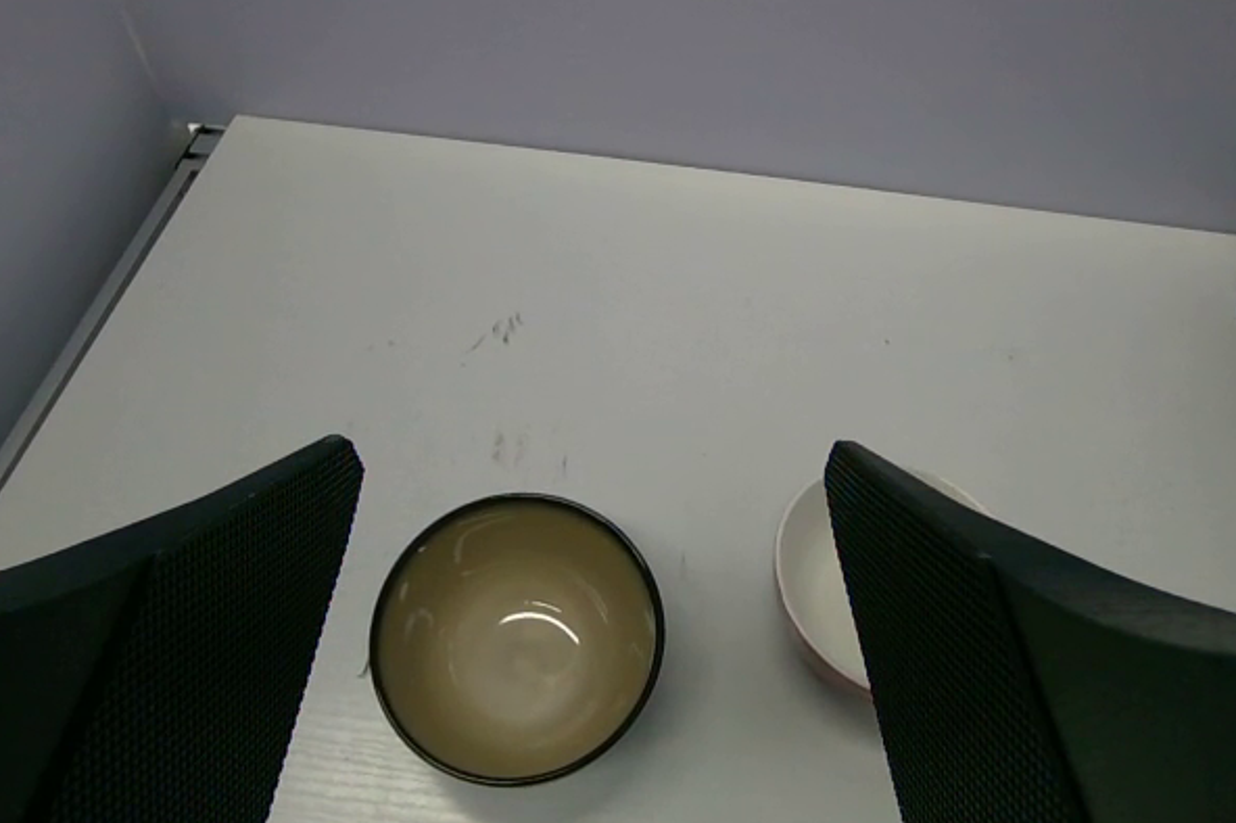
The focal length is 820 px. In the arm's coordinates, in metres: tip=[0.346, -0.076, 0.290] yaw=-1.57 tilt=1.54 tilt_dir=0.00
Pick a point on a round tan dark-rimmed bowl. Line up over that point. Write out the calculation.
Round tan dark-rimmed bowl: at (520, 625)
Where the gripper would land: (567, 749)
Error right in the picture ≈ -0.025 m
Error up in the picture ≈ 0.061 m
Picture right, in the arm's axes = (cos(yaw), sin(yaw)) = (cos(-1.57), sin(-1.57)) = (0.001, -1.000)
Picture up, in the arm's axes = (-sin(yaw), cos(yaw)) = (1.000, 0.001)
Move = error right × picture right + error up × picture up = -0.025 × (0.001, -1.000) + 0.061 × (1.000, 0.001) = (0.061, 0.025) m
Target = tip + move = (0.346, -0.076) + (0.061, 0.025) = (0.407, -0.051) m
Length of the move = √(0.061² + 0.025²) = 0.066 m
Lined up already (within 0.02 m)? 0.066 ≥ 0.02, so no
